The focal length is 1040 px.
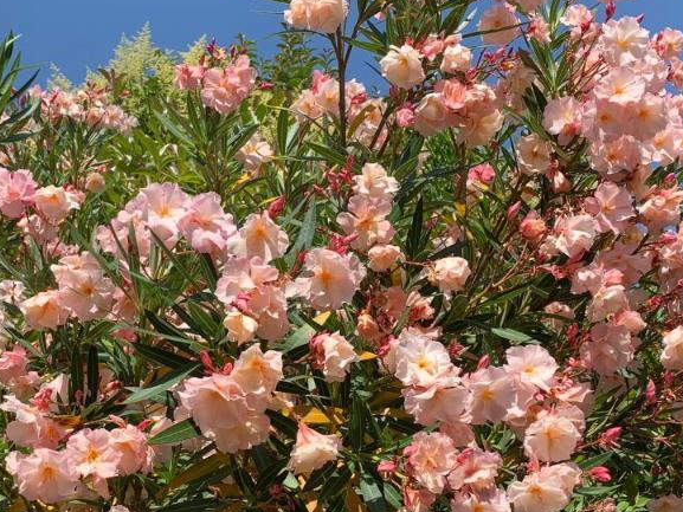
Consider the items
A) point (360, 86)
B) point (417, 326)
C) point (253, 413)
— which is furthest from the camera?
point (360, 86)

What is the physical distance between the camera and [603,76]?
2162 mm

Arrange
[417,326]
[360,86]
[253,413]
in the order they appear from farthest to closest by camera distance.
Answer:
[360,86] → [417,326] → [253,413]

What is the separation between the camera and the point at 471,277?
2170mm

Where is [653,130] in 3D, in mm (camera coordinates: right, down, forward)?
(626, -249, 2127)

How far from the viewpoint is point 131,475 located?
69.8 inches

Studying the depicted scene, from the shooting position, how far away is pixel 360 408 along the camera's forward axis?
173cm

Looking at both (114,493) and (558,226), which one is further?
(558,226)

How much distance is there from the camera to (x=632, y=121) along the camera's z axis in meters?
2.11

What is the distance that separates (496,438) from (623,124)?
68 centimetres

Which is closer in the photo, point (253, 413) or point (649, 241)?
point (253, 413)

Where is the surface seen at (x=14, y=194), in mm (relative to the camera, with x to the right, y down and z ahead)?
(-665, -125, 2098)

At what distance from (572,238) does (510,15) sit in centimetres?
55

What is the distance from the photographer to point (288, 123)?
256 cm

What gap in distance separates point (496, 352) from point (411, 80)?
59 cm

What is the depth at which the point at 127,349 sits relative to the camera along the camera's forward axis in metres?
1.88

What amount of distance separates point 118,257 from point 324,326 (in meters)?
0.39

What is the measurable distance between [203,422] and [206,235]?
0.34 metres

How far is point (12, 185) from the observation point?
210 cm

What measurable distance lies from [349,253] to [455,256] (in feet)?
1.24

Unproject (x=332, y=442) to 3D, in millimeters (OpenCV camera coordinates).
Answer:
(-15, 286, 1569)

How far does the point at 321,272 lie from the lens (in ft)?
5.59
